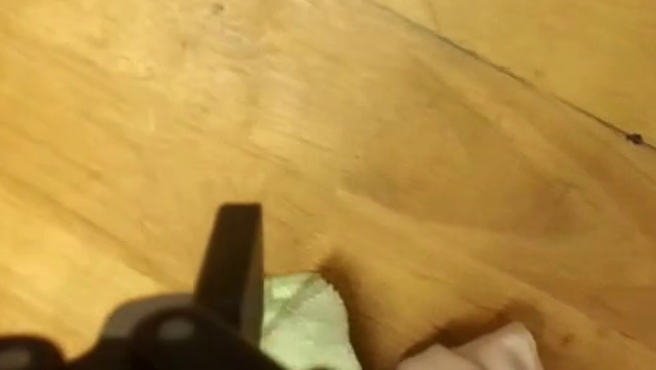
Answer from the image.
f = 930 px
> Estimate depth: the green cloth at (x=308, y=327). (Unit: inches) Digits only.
14.9
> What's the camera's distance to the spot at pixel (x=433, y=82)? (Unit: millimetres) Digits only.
377
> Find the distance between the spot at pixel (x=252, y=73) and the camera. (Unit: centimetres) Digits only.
38.6
